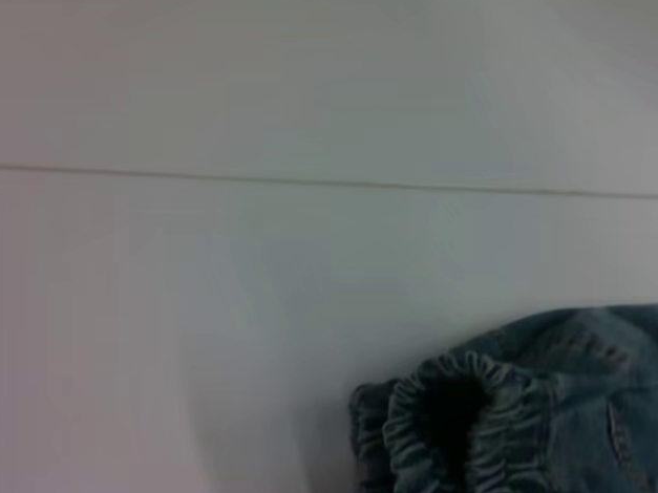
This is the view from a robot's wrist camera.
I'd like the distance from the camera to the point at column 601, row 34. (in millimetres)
About 707 mm.

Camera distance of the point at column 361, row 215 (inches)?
15 in from the camera.

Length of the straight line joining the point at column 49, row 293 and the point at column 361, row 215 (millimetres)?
About 172 mm, straight-line.

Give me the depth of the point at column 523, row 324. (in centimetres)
The point at column 523, row 324 sits about 33 cm away.

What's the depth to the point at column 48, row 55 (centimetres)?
Roughly 39 cm.

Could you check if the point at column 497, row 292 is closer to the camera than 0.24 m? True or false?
False.

